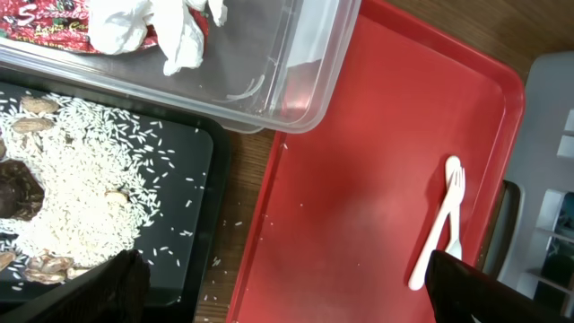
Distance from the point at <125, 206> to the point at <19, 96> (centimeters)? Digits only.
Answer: 11
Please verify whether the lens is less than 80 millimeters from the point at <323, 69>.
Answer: No
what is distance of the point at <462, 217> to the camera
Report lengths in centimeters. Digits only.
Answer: 37
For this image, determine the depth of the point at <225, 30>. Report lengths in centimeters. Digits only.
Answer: 24
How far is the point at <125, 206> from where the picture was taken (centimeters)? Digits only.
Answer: 24
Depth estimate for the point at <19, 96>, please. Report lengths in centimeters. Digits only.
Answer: 21
